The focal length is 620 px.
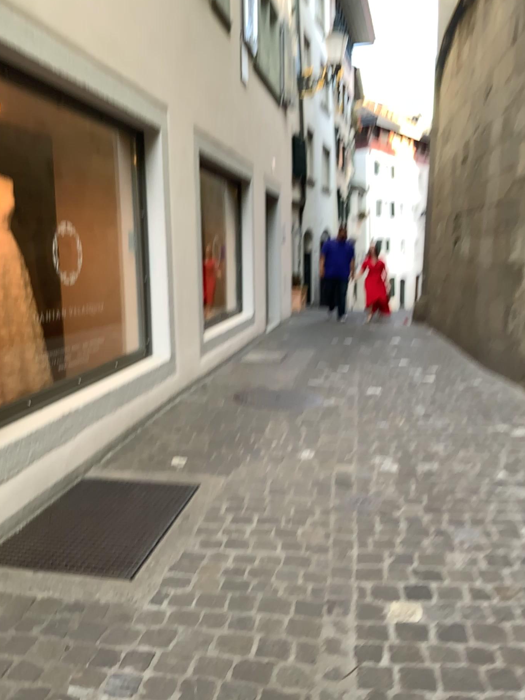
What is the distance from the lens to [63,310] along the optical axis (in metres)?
3.49

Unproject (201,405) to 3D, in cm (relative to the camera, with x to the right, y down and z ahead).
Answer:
(-46, 42, 472)

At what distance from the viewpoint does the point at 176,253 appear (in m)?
4.73

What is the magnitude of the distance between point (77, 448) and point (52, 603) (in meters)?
1.19

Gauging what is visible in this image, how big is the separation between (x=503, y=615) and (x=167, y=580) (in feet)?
3.87

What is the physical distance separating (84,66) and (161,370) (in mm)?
2115

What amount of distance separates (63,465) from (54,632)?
122cm

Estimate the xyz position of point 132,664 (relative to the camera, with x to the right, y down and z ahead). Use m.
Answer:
(-0.38, 0.93, 1.84)

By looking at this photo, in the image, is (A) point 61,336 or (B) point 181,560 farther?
(A) point 61,336

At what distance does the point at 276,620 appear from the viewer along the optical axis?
205cm

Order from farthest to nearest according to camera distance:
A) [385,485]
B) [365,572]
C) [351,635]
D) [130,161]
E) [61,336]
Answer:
[130,161] → [61,336] → [385,485] → [365,572] → [351,635]

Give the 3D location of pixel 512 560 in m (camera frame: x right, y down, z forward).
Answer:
(0.95, 0.80, 2.36)

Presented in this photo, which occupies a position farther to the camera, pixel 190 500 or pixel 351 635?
pixel 190 500

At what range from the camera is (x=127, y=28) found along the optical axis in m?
3.84

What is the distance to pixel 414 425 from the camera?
13.5ft

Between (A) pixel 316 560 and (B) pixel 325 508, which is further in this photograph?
(B) pixel 325 508

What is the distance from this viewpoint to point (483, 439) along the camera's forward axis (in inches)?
150

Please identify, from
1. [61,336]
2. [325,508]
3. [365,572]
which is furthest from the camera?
[61,336]

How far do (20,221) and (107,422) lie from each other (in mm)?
1489

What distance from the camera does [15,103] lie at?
10.1 ft

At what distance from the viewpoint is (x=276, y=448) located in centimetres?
381

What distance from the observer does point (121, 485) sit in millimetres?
3223

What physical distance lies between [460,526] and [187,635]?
4.33 feet
